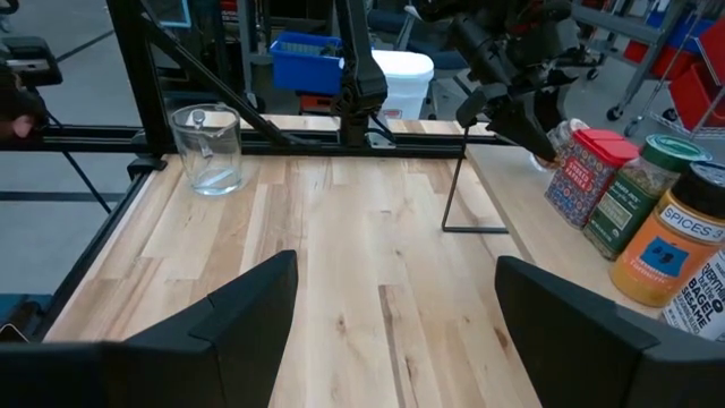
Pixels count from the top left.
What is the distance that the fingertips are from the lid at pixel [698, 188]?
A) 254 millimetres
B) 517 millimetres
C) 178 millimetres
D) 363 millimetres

A

